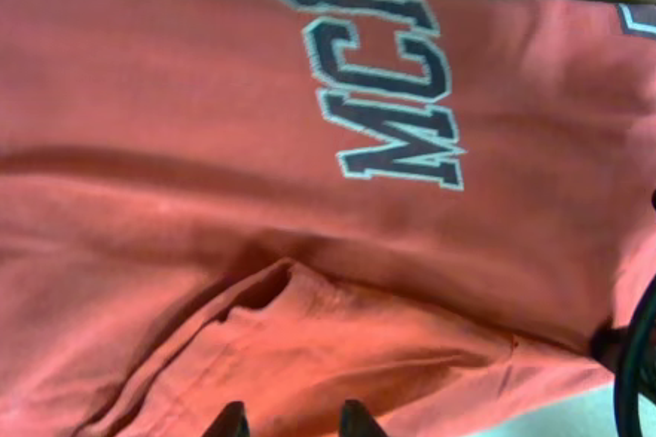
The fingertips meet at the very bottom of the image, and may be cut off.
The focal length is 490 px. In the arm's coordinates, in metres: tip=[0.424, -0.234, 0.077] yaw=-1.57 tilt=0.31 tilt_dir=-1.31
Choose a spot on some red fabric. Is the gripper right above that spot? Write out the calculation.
Red fabric: at (113, 259)
Going straight down, the gripper lands at: (233, 277)
Error right in the picture ≈ -0.036 m
Error up in the picture ≈ 0.012 m
Picture right, in the arm's axes = (cos(yaw), sin(yaw)) = (cos(-1.57), sin(-1.57)) = (0.001, -1.000)
Picture up, in the arm's axes = (-sin(yaw), cos(yaw)) = (1.000, 0.001)
Move = error right × picture right + error up × picture up = -0.036 × (0.001, -1.000) + 0.012 × (1.000, 0.001) = (0.012, 0.036) m
New position = tip + move = (0.424, -0.234) + (0.012, 0.036) = (0.436, -0.198) m
Distance to move = √(0.012² + 0.036²) = 0.038 m
Lined up (within 0.02 m)? 0.038 ≥ 0.02, so no
